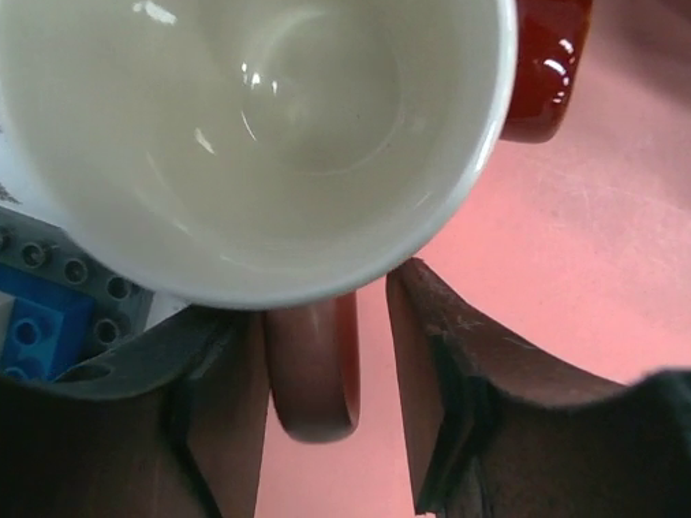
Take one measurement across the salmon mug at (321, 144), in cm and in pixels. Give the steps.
Real size ≈ 7.4 cm
Opposite edges: (11, 144), (493, 144)
Size in the image = 493 − 11 = 482 px
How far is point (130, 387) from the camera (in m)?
0.064
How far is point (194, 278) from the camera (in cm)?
9.3
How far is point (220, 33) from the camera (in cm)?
15.0
